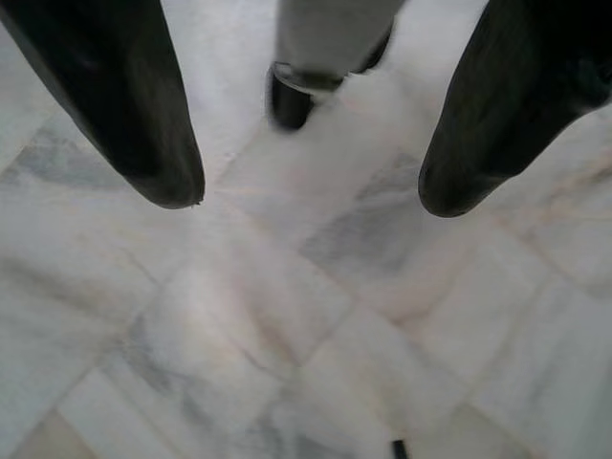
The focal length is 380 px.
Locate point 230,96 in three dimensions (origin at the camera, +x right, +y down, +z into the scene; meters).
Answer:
(-0.121, -0.222, 0.613)

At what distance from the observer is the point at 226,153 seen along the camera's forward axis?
24.61 inches

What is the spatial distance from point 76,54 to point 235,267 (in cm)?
57.3

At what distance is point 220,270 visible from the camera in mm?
649

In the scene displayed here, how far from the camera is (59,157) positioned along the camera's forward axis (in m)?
0.64

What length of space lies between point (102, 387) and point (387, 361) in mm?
511

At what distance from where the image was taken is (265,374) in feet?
2.19

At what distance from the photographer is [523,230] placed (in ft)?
2.17

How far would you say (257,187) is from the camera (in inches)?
24.87

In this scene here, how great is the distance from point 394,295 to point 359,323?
77 millimetres

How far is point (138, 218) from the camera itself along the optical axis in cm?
64.4

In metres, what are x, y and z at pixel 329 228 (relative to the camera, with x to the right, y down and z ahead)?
(0.040, -0.009, 0.639)

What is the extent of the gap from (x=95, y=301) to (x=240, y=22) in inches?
20.86

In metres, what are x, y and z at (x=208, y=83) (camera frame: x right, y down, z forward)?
(-0.156, -0.242, 0.612)

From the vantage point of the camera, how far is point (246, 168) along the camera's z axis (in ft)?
2.06

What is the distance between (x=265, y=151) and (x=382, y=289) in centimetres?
30.4

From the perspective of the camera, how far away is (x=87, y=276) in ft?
2.16

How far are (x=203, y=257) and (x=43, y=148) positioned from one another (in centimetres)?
32.5
